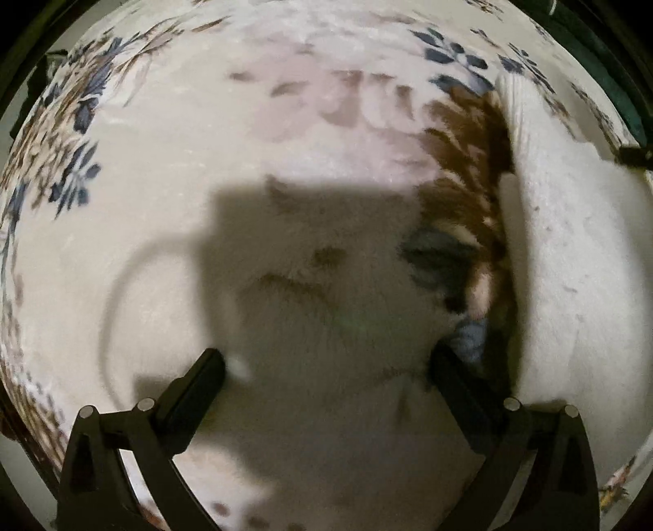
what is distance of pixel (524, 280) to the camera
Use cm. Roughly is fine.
8cm

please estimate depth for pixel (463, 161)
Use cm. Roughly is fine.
9cm

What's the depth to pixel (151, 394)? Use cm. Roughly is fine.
8cm

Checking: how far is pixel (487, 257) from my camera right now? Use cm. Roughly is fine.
9cm

